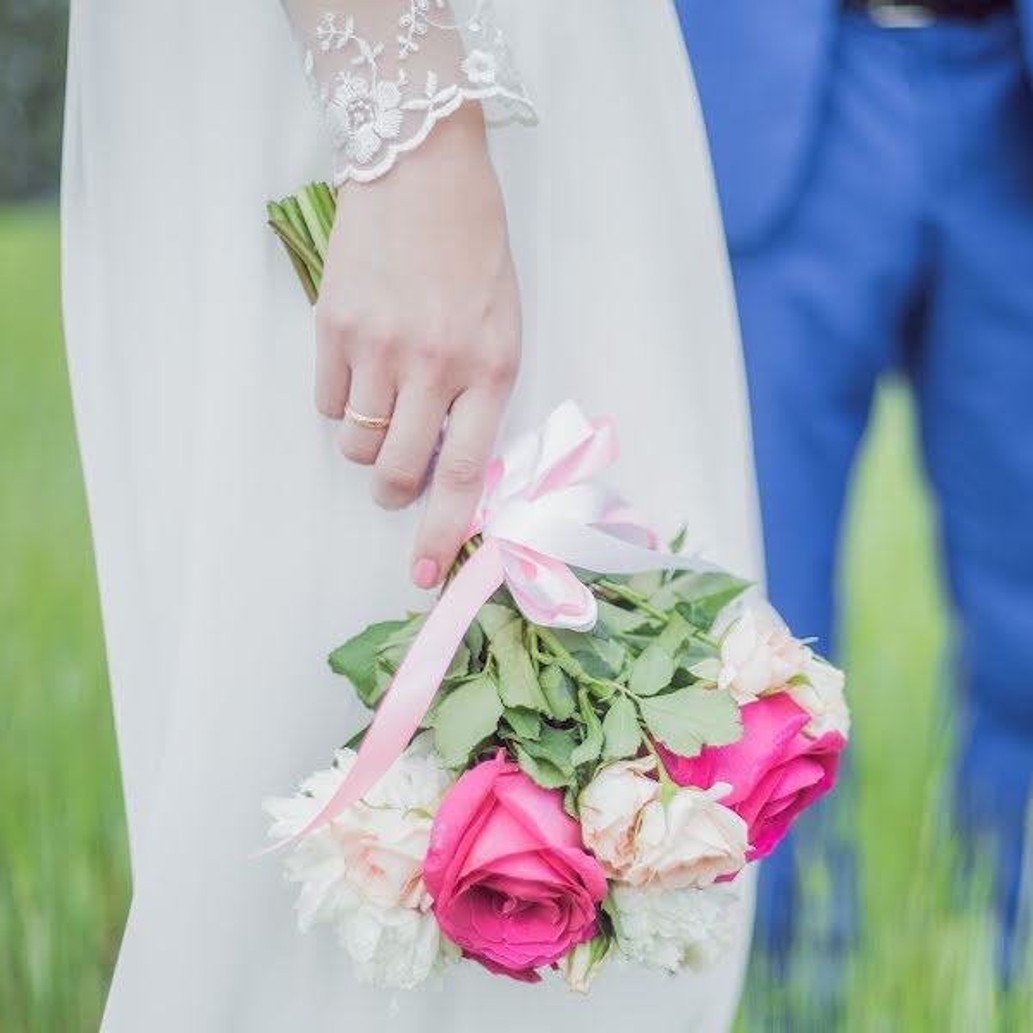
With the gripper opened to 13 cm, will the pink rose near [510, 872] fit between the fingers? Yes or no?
yes

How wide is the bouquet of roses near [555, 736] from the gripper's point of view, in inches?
8.3 in

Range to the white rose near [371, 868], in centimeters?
66.7 cm

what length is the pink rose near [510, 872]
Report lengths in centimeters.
7.9 cm

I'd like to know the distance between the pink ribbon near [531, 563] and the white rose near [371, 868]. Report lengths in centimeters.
12.6 cm

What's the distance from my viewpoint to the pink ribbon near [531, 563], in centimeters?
70.2 cm

